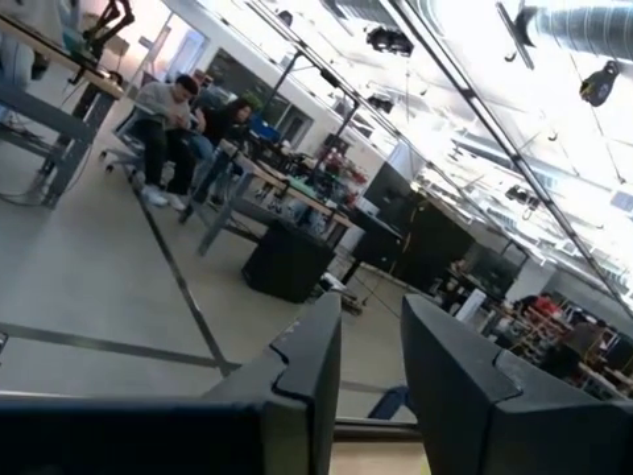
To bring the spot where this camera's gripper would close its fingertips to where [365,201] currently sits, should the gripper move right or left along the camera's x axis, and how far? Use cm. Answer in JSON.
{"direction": "right", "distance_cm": 51.7}

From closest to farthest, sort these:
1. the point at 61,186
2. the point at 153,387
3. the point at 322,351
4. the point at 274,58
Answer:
the point at 322,351 → the point at 153,387 → the point at 61,186 → the point at 274,58

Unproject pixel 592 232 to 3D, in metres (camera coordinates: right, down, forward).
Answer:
(3.117, -0.054, 4.619)

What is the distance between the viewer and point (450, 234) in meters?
4.727

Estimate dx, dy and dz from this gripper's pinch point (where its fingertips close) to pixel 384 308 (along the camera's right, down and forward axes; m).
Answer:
(0.728, 0.747, 4.508)

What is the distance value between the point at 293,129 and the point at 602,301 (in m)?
3.920

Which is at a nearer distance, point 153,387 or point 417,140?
point 153,387

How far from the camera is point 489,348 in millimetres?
74

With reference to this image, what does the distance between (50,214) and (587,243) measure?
508.8cm

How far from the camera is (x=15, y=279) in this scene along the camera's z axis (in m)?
1.914

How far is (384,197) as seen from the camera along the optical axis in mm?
4617

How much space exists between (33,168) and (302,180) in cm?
199.4

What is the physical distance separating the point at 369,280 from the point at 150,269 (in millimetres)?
2645

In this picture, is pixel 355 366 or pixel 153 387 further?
pixel 355 366

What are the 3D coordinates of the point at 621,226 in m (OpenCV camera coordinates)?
(3.221, -0.120, 4.296)

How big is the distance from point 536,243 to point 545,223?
0.250 meters

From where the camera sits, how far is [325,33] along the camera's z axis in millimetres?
4676

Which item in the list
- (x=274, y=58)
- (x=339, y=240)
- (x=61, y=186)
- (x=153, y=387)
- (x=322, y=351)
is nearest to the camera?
(x=322, y=351)

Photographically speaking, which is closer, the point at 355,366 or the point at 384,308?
the point at 355,366

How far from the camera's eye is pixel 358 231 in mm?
4209

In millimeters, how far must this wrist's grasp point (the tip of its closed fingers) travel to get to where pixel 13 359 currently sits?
1811

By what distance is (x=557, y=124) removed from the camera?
398.4 centimetres

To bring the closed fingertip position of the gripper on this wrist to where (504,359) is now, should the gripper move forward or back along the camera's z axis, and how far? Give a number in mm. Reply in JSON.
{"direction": "back", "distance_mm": 39}

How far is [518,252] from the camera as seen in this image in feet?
15.827

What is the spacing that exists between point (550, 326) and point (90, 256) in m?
4.288

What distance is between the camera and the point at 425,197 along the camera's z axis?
4.727m

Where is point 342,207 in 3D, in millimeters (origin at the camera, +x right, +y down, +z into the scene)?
(239, -271, 3896)
